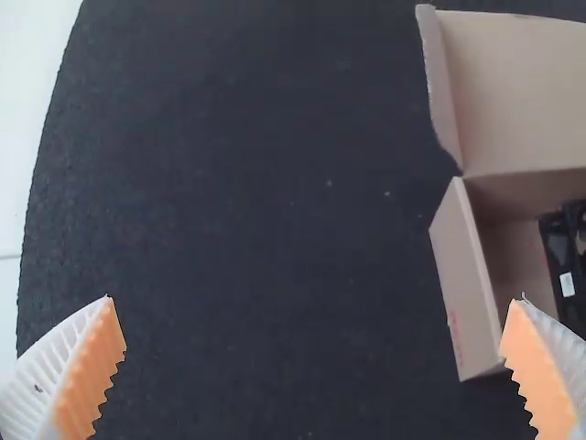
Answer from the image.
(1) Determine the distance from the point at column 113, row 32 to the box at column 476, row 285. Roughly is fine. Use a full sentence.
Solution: The point at column 113, row 32 and the box at column 476, row 285 sit about 19 inches from each other.
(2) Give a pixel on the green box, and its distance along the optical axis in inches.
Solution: There isn't a green box in this view.
